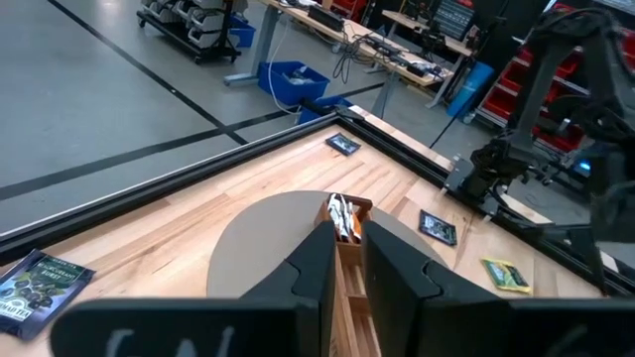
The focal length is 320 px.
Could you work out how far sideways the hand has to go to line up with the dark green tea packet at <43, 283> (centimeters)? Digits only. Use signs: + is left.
+27.7
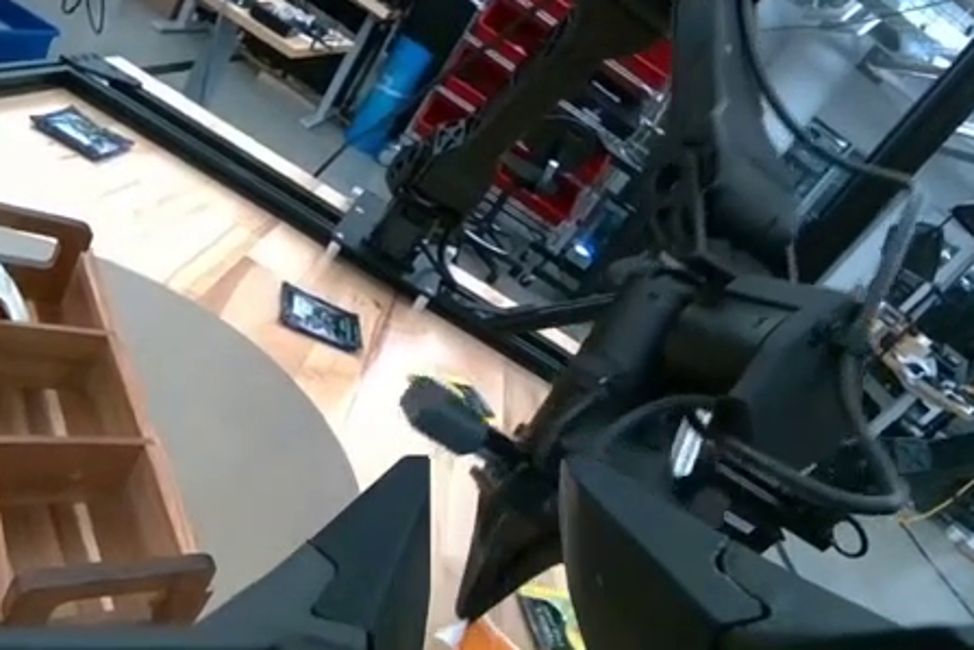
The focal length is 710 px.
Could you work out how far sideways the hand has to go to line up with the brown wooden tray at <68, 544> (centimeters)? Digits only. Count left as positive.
+17.0
